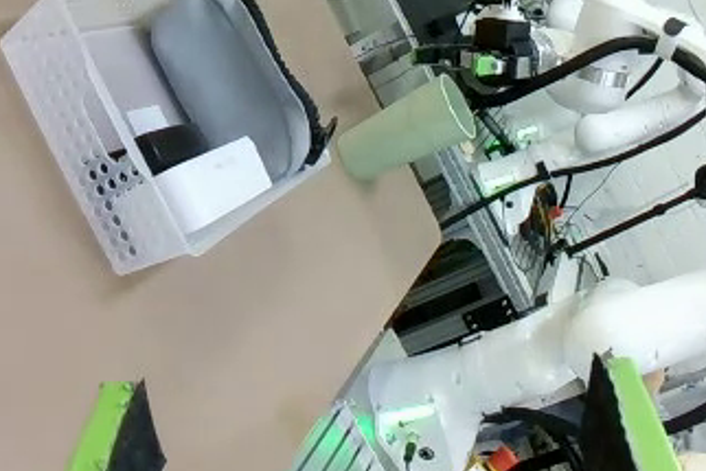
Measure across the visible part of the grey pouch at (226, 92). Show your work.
Actual span ≈ 9.7 cm
Edge pixels: (190, 116), (280, 57)
Apparent span = √((280 − 190)² + (116 − 57)²) = 108 px
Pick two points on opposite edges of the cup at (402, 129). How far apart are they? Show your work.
Actual span ≈ 7.3 cm
Edge pixels: (390, 106), (417, 158)
Apparent span = √((417 − 390)² + (158 − 106)²) = 59 px
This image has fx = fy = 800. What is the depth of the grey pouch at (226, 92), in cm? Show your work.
Depth = focal length × actual span ÷ apparent span = 800 × 9.7 ÷ 108 = 71.9 cm
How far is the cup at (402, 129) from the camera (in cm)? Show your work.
Depth = focal length × actual span ÷ apparent span = 800 × 7.3 ÷ 59 = 99.0 cm
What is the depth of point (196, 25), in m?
0.696
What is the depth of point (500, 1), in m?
1.038
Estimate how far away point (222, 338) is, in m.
0.625
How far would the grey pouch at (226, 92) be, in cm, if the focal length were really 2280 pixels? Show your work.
Depth = focal length × actual span ÷ apparent span = 2280 × 9.7 ÷ 108 = 204.8 cm
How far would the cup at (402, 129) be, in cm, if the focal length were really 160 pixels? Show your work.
Depth = focal length × actual span ÷ apparent span = 160 × 7.3 ÷ 59 = 19.8 cm
